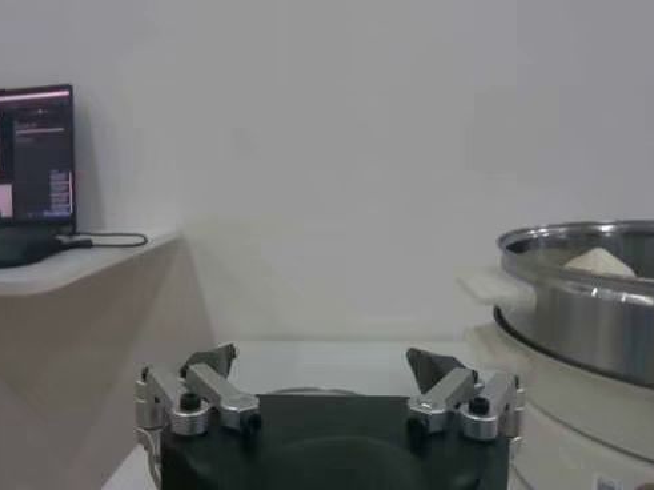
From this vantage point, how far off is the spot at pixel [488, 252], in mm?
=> 722 millimeters.
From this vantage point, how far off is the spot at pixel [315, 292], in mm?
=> 765 millimeters.
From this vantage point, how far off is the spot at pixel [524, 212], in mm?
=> 707 millimeters.
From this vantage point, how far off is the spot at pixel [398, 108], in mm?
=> 706 millimeters.
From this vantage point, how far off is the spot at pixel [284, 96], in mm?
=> 723 millimeters.
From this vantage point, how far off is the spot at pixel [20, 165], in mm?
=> 750 millimeters.
